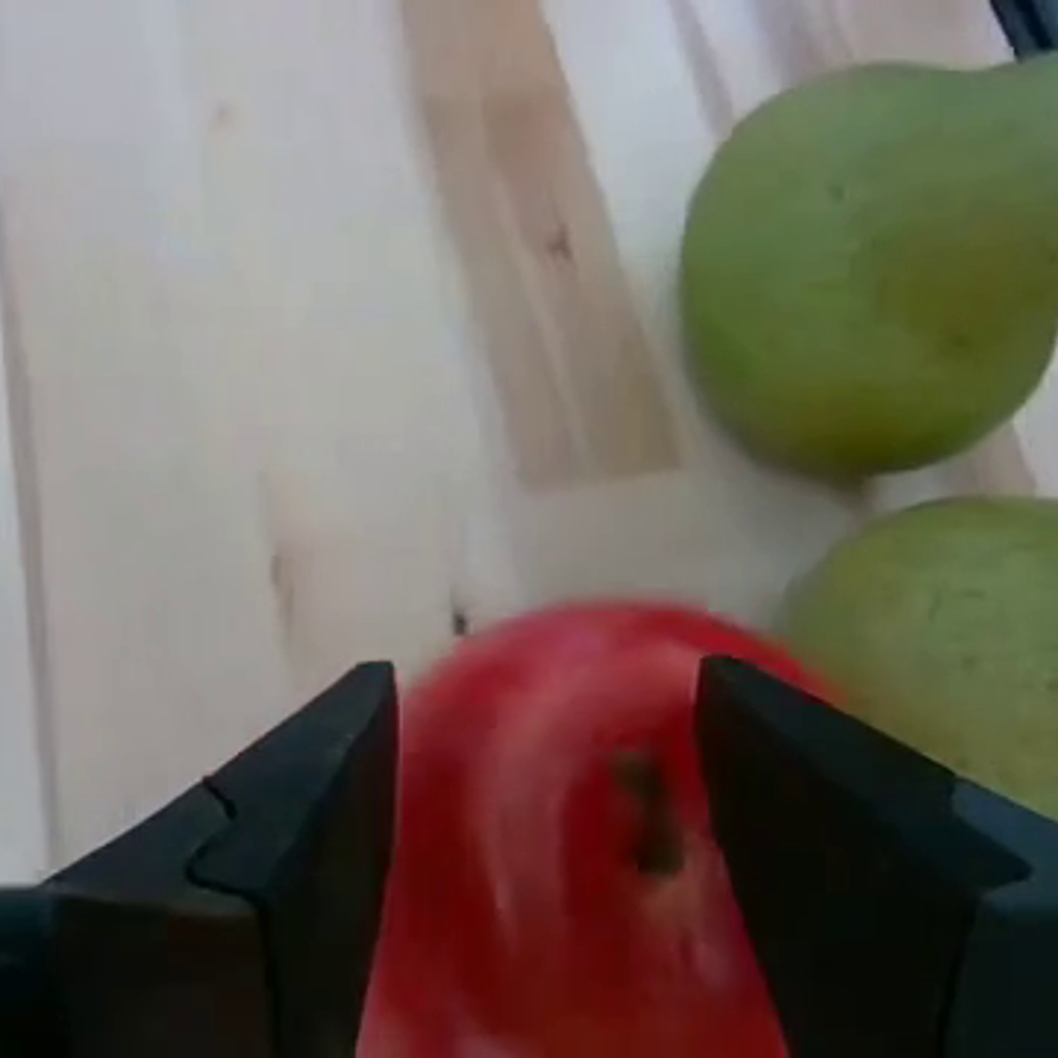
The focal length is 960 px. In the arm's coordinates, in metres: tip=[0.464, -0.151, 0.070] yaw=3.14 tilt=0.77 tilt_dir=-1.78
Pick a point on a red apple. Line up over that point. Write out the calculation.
Red apple: at (583, 839)
Spot straight below the gripper: (526, 721)
Gap right in the picture ≈ 0.006 m
Gap up in the picture ≈ -0.014 m
Picture right, in the arm's axes = (cos(yaw), sin(yaw)) = (cos(3.14), sin(3.14)) = (-1.000, 0.002)
Picture up, in the arm's axes = (-sin(yaw), cos(yaw)) = (-0.002, -1.000)
Move = gap right * picture right + gap up * picture up = 0.006 * (-1.000, 0.002) + (-0.014) * (-0.002, -1.000) = (-0.006, 0.014) m
Target = tip + move = (0.464, -0.151) + (-0.006, 0.014) = (0.458, -0.137) m
Length of the move = sqrt((-0.006)^2 + 0.014^2) = 0.015 m
Lined up already (within 0.02 m)? 0.015 < 0.02, so yes
